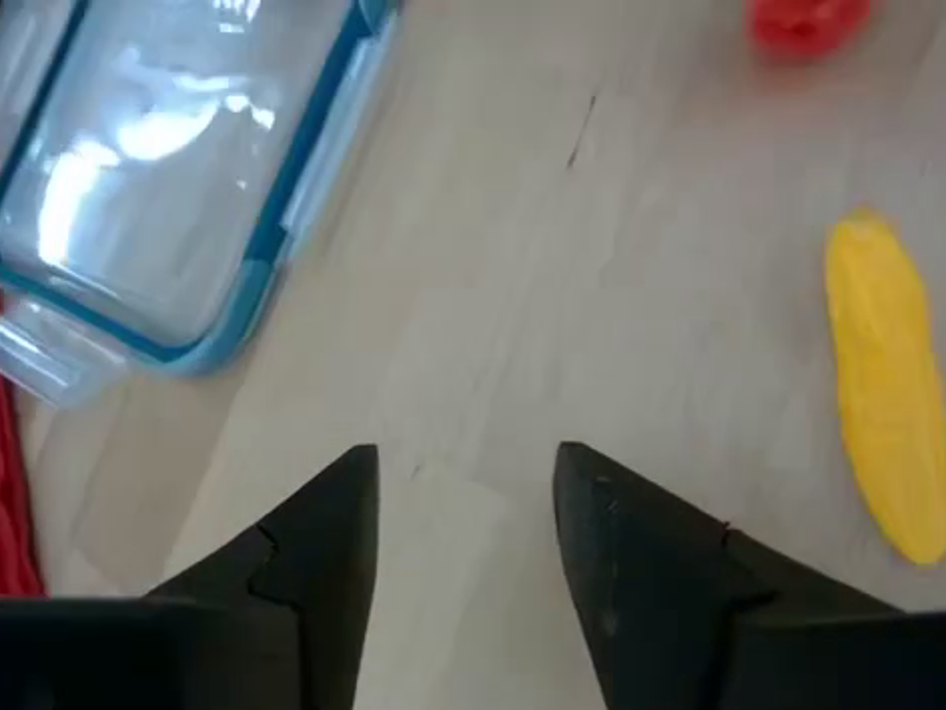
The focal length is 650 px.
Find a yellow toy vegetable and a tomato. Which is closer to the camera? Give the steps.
Yellow toy vegetable: pixel (894, 414), depth ≈ 11.6 cm
Tomato: pixel (800, 29), depth ≈ 14.0 cm
Comparison: 11.6 < 14.0
Closer to the camera: yellow toy vegetable
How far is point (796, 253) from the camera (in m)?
0.138
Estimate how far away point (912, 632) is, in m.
0.037
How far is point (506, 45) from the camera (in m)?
0.184
